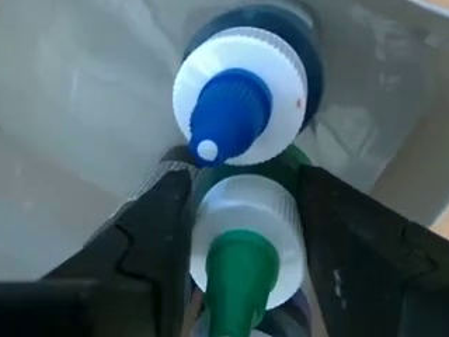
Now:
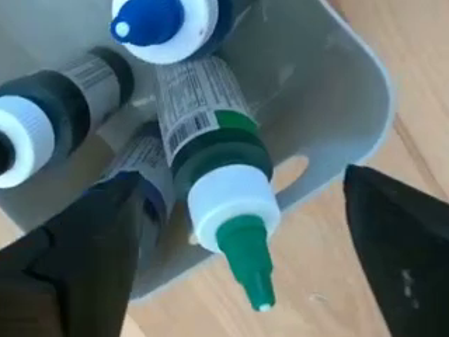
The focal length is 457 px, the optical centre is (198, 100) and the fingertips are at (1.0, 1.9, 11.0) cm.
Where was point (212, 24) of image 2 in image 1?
[305, 87]
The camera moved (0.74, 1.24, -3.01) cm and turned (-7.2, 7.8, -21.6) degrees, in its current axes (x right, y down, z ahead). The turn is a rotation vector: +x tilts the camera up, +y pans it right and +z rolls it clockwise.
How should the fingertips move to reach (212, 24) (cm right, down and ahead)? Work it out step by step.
Match in image 1: (305, 87)
Lens distortion: small
With the camera's turn undone = (305, 87) rotated by (7.2, -7.8, 21.6) degrees = (251, 60)
Shift in x = 251 - 212 = 39 px
Pixels from centre = 251 - 198 = 53 px
Depth = (focal length * move right - pixels from centre * move ahead) / shift = (457 * 0.74 - 53 * (-3.01)) / 39 = (338.18 - (-159.53)) / 39 = 497.71 / 39 = 12.8 cm
Right of the camera = (x - centre x) * depth / focal length = (212 - 198) * 12.8 / 457 = 0.4 cm
Down from the camera = (y - centre y) * depth / focal length = (24 - 100) * 12.8 / 457 = -2.1 cm
Offset = (right, down, depth) - fingertips = (0.4, -2.1, 12.8) - (1.0, 1.9, 11.0) = (-0.6, -4.0, 1.8) cm
If I closed now, would that point be between the fingertips? no
